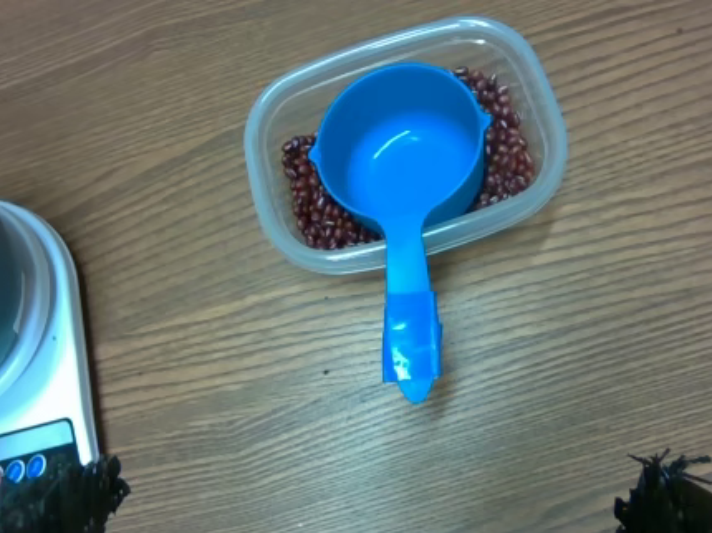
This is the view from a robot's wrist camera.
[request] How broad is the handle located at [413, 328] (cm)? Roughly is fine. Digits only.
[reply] 2
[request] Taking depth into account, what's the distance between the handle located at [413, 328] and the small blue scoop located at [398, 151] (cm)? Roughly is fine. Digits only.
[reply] 12
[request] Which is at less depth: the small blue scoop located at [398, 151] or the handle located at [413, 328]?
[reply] handle
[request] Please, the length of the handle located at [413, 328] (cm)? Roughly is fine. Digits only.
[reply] 8
